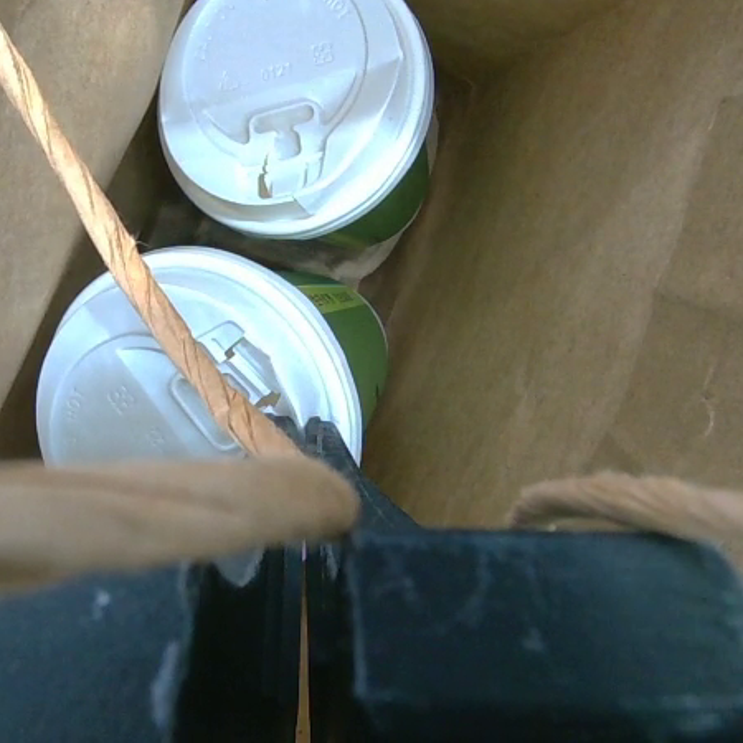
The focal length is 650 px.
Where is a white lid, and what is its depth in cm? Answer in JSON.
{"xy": [298, 86], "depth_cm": 19.3}
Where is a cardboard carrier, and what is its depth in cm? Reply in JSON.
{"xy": [608, 293], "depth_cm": 15.3}
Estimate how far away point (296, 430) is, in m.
0.14
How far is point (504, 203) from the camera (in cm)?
20.9
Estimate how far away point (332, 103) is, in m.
0.19
